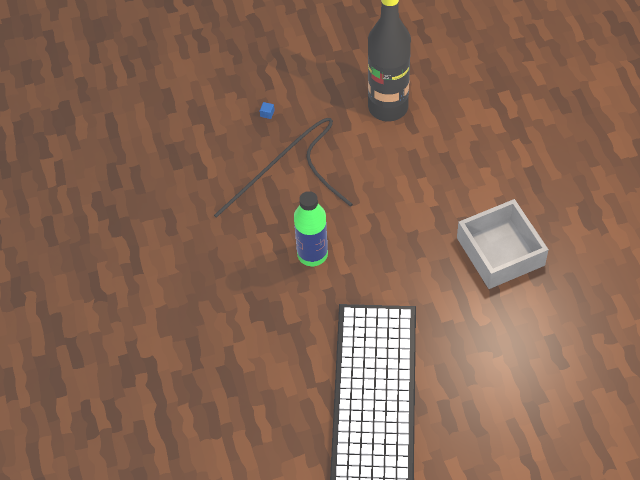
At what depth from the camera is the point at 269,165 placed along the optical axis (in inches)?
89.90

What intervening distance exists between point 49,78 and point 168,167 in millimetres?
332

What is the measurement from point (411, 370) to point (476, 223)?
30.0 centimetres

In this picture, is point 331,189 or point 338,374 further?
point 331,189

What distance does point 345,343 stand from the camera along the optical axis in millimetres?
2065

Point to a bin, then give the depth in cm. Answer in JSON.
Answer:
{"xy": [502, 243], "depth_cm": 217.8}

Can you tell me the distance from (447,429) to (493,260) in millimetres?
330

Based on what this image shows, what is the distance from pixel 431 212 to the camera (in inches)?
87.49

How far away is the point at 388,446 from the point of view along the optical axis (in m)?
1.96

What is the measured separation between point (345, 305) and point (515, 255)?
31.3 cm

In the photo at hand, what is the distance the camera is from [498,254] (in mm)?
2166

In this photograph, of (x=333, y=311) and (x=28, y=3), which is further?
(x=28, y=3)

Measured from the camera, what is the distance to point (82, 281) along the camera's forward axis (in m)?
2.17

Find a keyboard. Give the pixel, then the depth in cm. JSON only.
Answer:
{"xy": [374, 393], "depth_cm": 201.7}

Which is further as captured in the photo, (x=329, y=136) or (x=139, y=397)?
(x=329, y=136)

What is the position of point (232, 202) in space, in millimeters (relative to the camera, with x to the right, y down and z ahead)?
(-158, -68, 2244)

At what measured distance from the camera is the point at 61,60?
2449mm

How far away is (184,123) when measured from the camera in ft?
7.72

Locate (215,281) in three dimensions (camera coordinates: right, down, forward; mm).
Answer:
(-181, 72, 2159)
